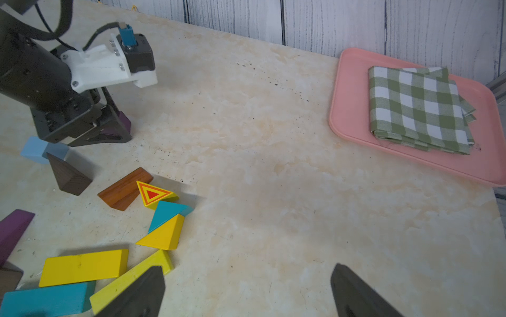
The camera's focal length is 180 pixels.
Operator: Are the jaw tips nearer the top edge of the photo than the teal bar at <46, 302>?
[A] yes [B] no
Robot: A
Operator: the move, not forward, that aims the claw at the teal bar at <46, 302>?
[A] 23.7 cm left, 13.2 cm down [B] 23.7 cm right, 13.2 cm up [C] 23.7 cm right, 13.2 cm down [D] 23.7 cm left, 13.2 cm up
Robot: A
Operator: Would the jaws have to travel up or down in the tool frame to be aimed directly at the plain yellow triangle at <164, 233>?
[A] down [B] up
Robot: A
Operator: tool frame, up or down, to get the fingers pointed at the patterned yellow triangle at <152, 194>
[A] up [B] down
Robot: B
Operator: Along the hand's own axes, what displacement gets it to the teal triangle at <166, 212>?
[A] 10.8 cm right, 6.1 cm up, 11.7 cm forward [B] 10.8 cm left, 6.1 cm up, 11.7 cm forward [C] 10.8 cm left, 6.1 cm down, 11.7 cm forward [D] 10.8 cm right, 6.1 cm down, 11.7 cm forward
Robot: C
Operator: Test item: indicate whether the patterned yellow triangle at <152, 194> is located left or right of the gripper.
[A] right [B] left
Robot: B
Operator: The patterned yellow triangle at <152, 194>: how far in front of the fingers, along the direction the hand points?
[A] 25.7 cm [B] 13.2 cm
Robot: B
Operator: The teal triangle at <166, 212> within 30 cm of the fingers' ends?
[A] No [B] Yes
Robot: B
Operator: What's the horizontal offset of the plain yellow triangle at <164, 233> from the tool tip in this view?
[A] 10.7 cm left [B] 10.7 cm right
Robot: A
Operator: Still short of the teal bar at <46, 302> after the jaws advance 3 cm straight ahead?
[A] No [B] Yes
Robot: B
